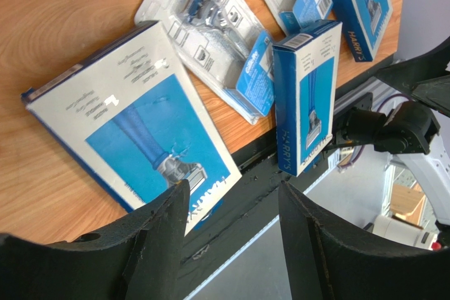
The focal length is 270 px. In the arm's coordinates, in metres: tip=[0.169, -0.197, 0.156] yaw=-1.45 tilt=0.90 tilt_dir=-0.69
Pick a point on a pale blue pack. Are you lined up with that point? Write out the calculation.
Pale blue pack: at (363, 15)
Where the gripper would land, going straight down: (143, 143)
Offset right in the picture ~ 0.368 m
Offset up in the picture ~ 0.144 m
Picture right, in the arm's axes = (cos(yaw), sin(yaw)) = (cos(-1.45), sin(-1.45)) = (0.121, -0.993)
Picture up, in the arm's axes = (-sin(yaw), cos(yaw)) = (0.993, 0.121)
Move = offset right * picture right + offset up * picture up = 0.368 * (0.121, -0.993) + 0.144 * (0.993, 0.121) = (0.188, -0.348) m
Target = tip + move = (0.169, -0.197) + (0.188, -0.348) = (0.357, -0.545) m
Distance to move = sqrt(0.188**2 + (-0.348)**2) = 0.396 m
Lined up (within 0.02 m)? 0.396 >= 0.02, so no
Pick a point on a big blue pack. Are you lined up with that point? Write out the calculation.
Big blue pack: at (119, 108)
Where the gripper would land, going straight down: (143, 143)
Offset right in the picture ~ -0.017 m
Offset up in the picture ~ 0.031 m
Picture right, in the arm's axes = (cos(yaw), sin(yaw)) = (cos(-1.45), sin(-1.45)) = (0.121, -0.993)
Picture up, in the arm's axes = (-sin(yaw), cos(yaw)) = (0.993, 0.121)
Move = offset right * picture right + offset up * picture up = -0.017 * (0.121, -0.993) + 0.031 * (0.993, 0.121) = (0.029, 0.021) m
Target = tip + move = (0.169, -0.197) + (0.029, 0.021) = (0.198, -0.176) m
Distance to move = sqrt(0.029**2 + 0.021**2) = 0.036 m
Lined up (within 0.02 m)? 0.036 >= 0.02, so no
